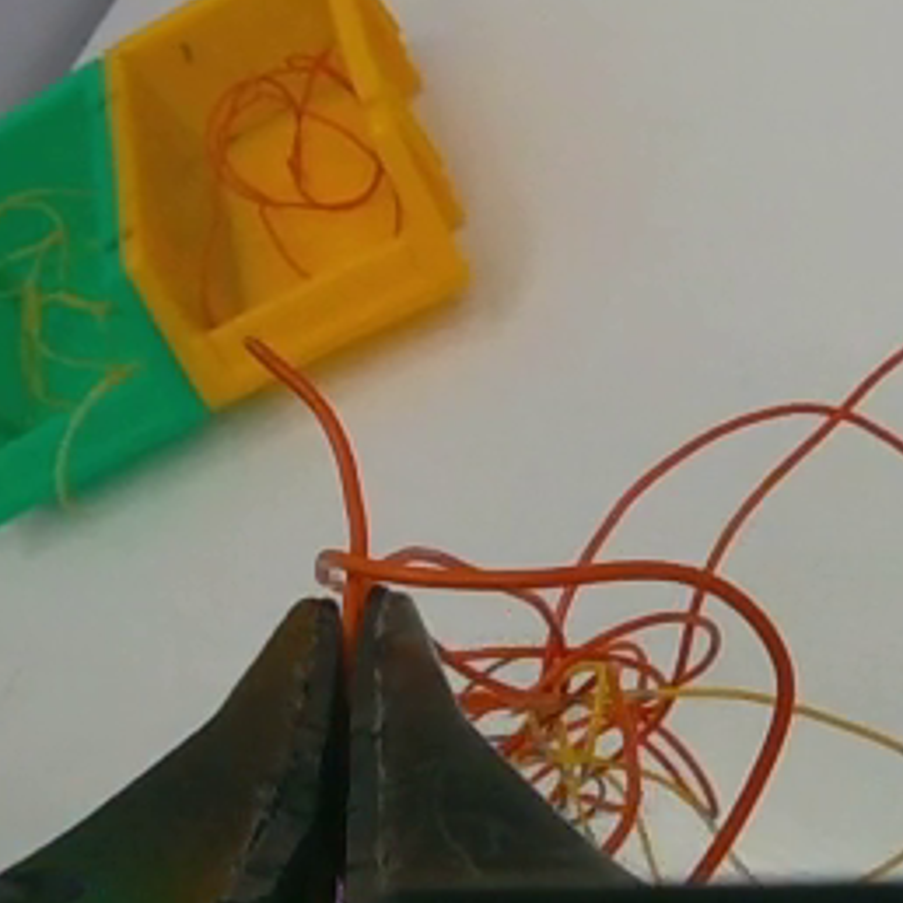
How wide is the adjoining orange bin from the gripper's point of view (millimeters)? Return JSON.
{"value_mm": 126}
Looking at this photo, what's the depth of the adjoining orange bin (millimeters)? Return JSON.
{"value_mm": 627}
